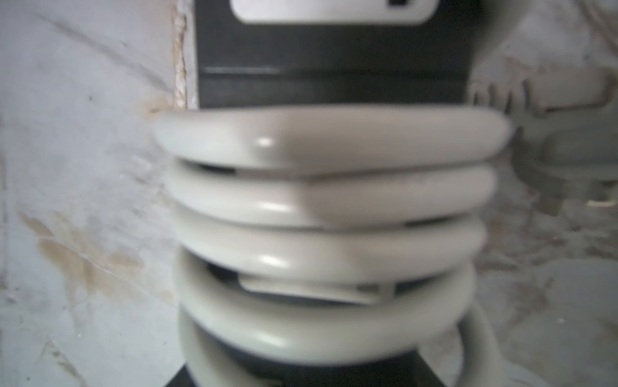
Is the spot at (146, 262) less than 7 in away from where the picture was taken? (Y/N)
=> Y
how far the spot at (340, 358) from the spot at (488, 283)
(Unit: inches)
=> about 3.5 in
Estimate the distance from the camera to the spot at (108, 46). (Unit: inches)
=> about 3.4 in
Tell me the distance between the camera and the spot at (497, 302). (Unit: inches)
=> about 3.7 in
How much distance separates the camera from the spot at (534, 151), in inches?
=> about 3.1 in
